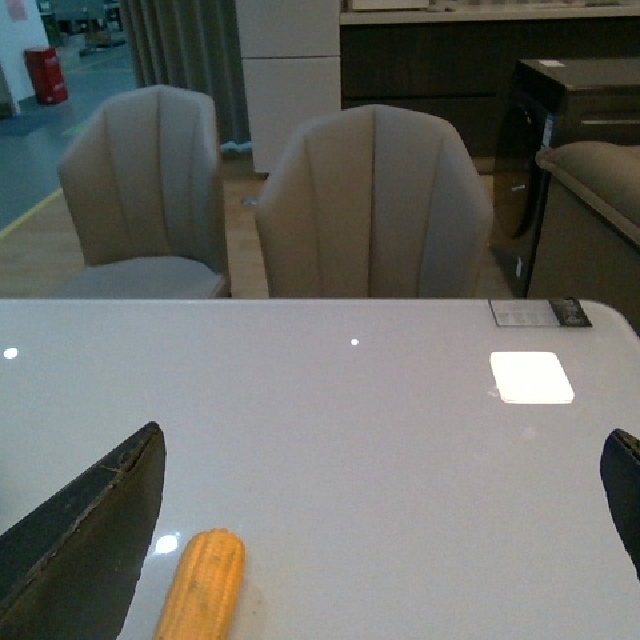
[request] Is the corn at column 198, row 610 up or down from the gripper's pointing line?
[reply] The gripper should go down.
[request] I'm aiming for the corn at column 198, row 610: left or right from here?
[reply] Pretty sure it's left.
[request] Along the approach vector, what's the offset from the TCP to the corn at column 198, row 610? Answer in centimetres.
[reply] Roughly 14.1 cm.
